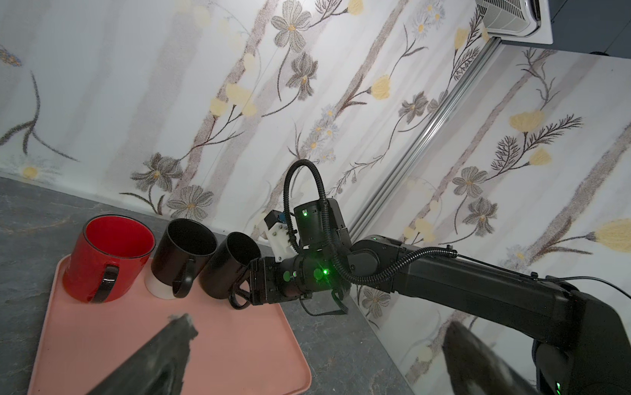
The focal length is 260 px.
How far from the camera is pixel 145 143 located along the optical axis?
1.790 feet

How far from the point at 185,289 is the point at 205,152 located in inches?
13.16

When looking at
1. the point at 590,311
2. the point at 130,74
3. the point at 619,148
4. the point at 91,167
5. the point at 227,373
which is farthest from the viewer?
the point at 619,148

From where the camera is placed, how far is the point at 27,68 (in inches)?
16.19

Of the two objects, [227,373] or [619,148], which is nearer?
[227,373]

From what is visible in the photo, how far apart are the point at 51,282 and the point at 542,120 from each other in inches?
43.75

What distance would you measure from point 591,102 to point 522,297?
693 mm

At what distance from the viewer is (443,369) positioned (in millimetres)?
711

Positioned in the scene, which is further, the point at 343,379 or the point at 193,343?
the point at 343,379

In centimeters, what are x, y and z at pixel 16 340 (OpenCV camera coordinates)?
(-32.9, 14.6, 28.9)

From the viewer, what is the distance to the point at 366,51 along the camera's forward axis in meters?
0.69

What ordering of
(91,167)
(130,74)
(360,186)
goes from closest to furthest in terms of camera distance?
(130,74)
(91,167)
(360,186)

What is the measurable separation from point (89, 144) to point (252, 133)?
1.078ft

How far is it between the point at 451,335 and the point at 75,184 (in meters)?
0.69

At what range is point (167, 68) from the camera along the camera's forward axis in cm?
49.9

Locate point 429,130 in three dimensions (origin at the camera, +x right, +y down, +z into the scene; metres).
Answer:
(0.420, -0.231, 0.928)

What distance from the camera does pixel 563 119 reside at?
680 mm

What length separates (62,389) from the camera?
0.28 m

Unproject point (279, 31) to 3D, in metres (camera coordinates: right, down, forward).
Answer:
(-0.082, -0.353, 0.562)

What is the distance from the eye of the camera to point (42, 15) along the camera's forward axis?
0.39m

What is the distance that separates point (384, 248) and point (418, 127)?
0.72 m

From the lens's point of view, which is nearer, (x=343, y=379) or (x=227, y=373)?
(x=227, y=373)

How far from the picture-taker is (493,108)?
81.3cm
